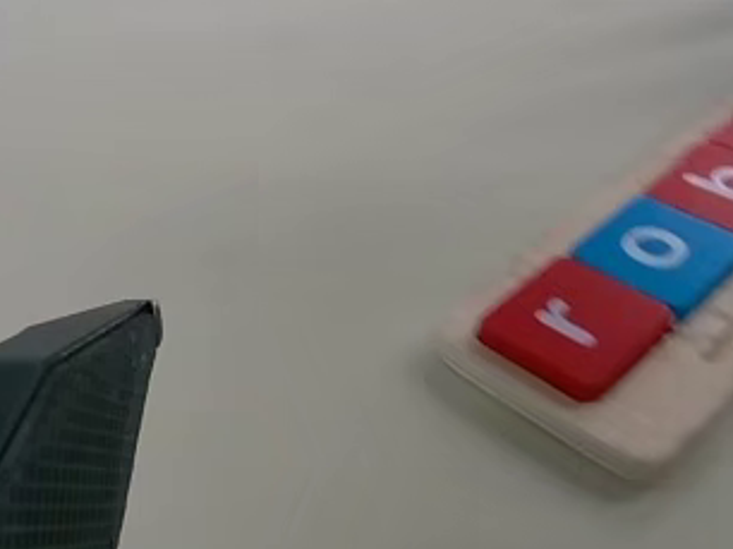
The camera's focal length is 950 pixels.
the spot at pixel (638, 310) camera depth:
19.4 cm.
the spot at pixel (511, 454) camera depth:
18.4 cm.
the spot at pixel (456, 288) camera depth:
22.1 cm.
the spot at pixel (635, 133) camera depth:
26.1 cm.
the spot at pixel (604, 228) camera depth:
21.6 cm.
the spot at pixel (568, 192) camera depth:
24.4 cm.
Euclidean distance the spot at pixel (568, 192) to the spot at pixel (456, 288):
4.6 cm.
